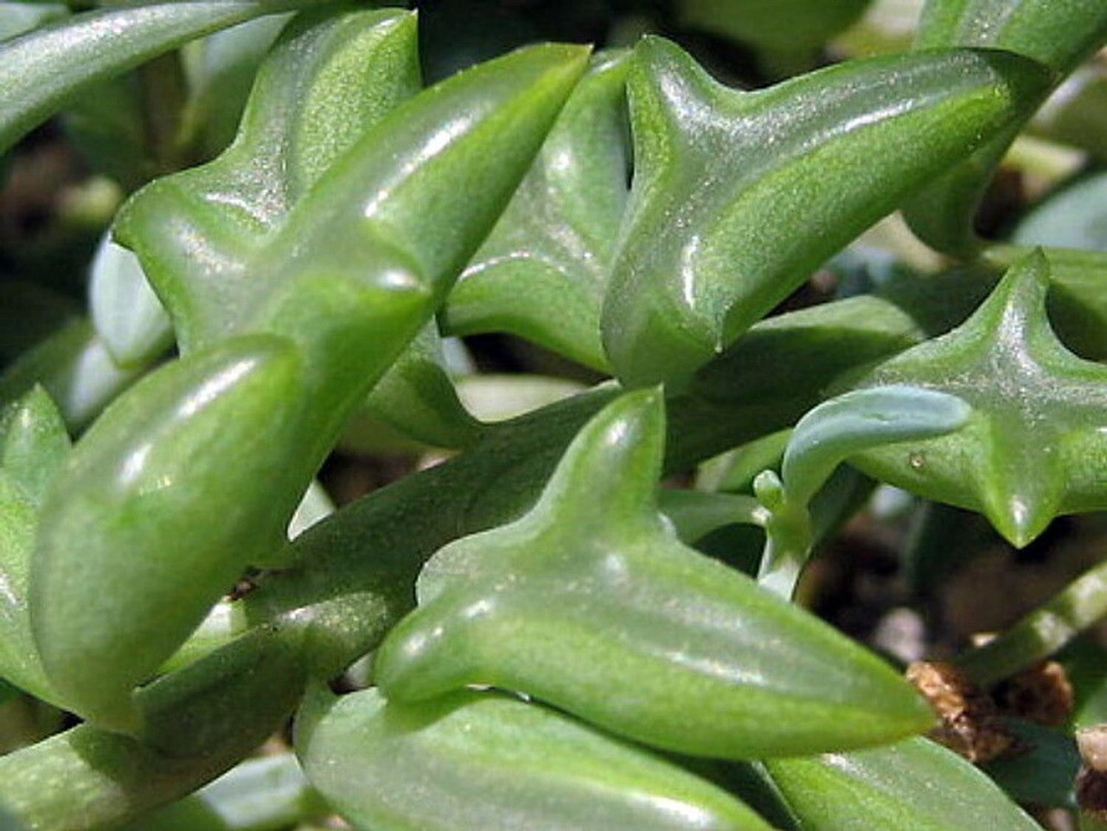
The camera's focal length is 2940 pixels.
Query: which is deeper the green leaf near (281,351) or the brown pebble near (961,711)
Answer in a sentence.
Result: As for the green leaf near (281,351) and the brown pebble near (961,711), the farther away is the brown pebble.
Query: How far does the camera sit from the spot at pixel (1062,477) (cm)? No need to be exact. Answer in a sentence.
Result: Along the camera's viewing axis, the spot at pixel (1062,477) is 10 cm out.
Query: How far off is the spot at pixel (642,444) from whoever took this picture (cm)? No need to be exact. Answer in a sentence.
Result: The depth of the spot at pixel (642,444) is 10 cm.
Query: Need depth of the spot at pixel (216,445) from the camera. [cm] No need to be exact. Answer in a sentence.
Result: The camera is separated from the spot at pixel (216,445) by 9 cm.
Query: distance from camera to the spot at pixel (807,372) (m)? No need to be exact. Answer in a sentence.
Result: The estimated depth of the spot at pixel (807,372) from the camera is 0.12 m.
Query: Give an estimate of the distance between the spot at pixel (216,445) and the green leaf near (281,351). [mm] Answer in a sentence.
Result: The green leaf near (281,351) lies at a distance from the spot at pixel (216,445) of about 4 mm.
